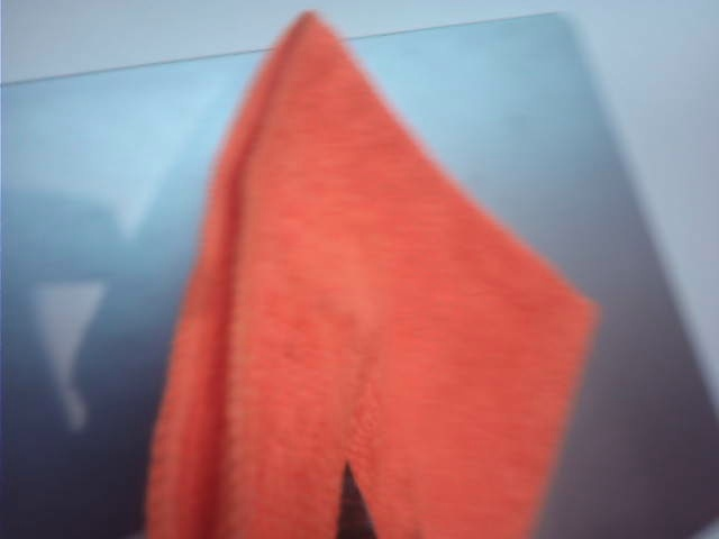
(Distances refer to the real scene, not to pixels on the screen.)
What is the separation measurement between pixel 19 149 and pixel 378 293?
0.112 meters

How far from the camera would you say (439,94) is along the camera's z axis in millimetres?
202

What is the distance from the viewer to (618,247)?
0.225 m

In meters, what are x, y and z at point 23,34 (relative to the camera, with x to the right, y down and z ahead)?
(-0.109, -0.075, 0.160)

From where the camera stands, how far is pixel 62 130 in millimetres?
151

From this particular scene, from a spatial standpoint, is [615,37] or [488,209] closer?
[488,209]

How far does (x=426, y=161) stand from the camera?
0.461ft

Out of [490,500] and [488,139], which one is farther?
[488,139]

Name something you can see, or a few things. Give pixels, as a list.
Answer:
- orange rag (372,337)

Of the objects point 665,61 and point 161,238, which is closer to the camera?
point 161,238

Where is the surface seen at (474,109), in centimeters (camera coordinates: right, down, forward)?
(4.3, -6.5, 20.7)

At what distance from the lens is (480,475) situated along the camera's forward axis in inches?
5.16

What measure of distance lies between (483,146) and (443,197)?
7.6cm

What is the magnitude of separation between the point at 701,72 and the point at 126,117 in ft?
0.979

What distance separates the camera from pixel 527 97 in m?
0.218

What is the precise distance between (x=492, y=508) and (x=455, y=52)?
6.62 inches

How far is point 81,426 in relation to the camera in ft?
0.472

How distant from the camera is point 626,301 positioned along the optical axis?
0.729 ft
